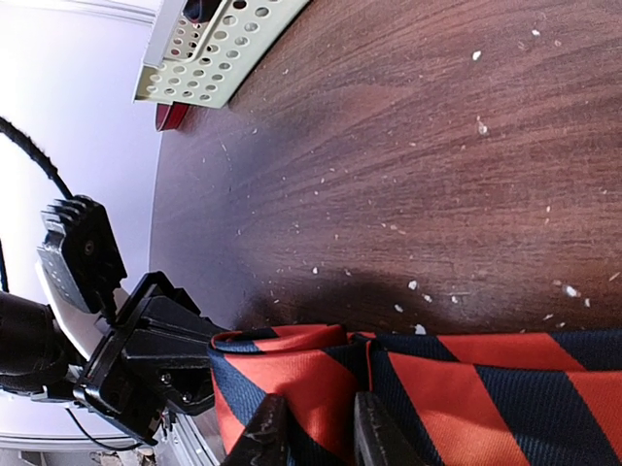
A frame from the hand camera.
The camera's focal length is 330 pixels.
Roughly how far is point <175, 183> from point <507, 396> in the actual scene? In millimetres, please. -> 446 millimeters
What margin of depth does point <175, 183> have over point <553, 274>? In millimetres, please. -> 359 millimeters
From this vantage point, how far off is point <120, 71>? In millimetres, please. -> 598 millimeters
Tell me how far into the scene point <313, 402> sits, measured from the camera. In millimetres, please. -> 89 millimeters
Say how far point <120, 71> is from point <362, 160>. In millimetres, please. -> 738 millimeters
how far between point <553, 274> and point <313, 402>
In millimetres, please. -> 75 millimeters
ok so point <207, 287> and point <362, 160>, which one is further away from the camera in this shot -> point <207, 287>
